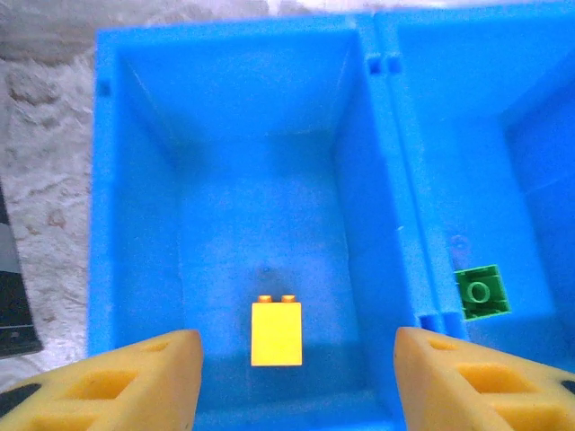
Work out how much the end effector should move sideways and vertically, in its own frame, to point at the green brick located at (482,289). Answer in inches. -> right: 4.8 in, down: 2.8 in
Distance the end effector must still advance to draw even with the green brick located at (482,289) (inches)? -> 4.7 in
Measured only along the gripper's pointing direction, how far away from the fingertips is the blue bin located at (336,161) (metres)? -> 0.201 m
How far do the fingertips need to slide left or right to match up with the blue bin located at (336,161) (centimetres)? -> right: 3.1 cm
